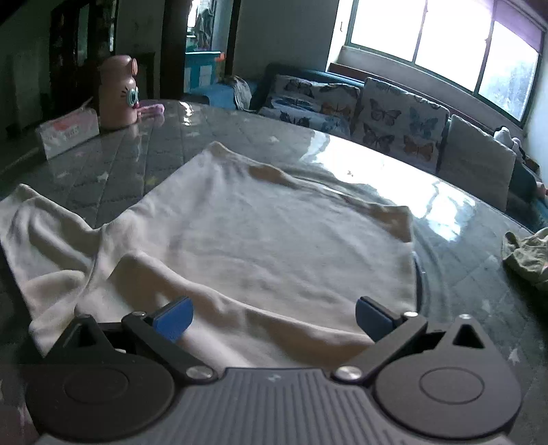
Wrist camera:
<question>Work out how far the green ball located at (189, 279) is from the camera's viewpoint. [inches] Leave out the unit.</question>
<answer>not visible</answer>
<question>How far from the cream garment located at (260, 239) is the point at (408, 171)? [inches] Leave out the unit.</question>
<answer>14.2</answer>
<question>At which pixel can you see a pink bottle, and how far away, in inches?</question>
<answer>(118, 92), 14.1 inches</answer>
<question>Based on this photo, what's the distance between the point at (244, 253) and the point at (72, 301)? [inches] Leave out the unit.</question>
<answer>6.0</answer>
